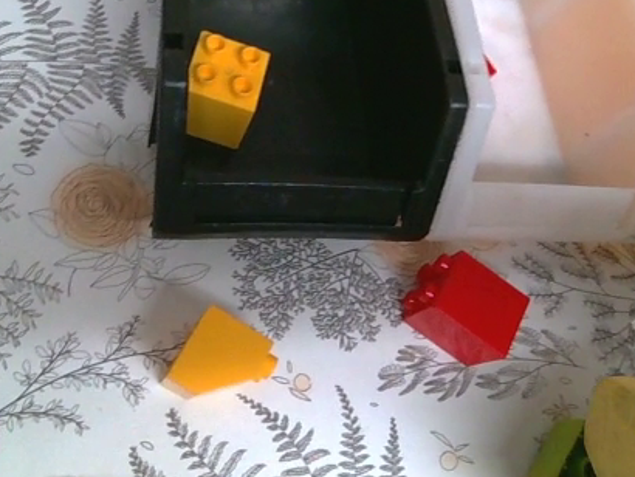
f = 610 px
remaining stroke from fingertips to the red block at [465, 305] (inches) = 5.5
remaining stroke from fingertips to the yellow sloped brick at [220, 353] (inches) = 4.1
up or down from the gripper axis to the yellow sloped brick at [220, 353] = down
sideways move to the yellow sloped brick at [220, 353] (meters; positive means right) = -0.024
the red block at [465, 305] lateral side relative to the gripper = right
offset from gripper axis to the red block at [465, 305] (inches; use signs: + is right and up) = (3.0, -3.4)
